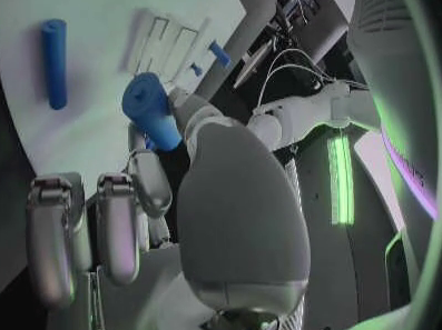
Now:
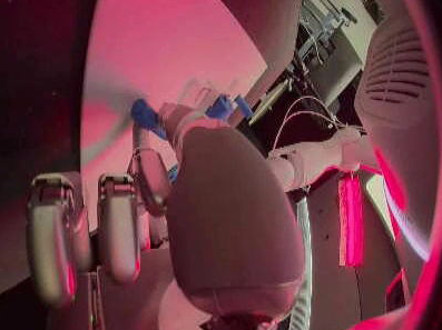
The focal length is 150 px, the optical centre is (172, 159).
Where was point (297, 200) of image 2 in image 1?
[286, 161]
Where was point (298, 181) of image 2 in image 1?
[286, 140]
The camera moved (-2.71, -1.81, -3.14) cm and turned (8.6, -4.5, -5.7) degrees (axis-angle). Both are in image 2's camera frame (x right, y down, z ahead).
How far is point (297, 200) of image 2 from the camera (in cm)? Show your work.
Same point in image 1: (286, 161)
Lens distortion: too large to triangulate
Estimated depth ~ 246.3 cm
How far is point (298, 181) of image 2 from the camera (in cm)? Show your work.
Same point in image 1: (286, 140)
Lens distortion: too large to triangulate
Estimated depth ~ 33.8 cm
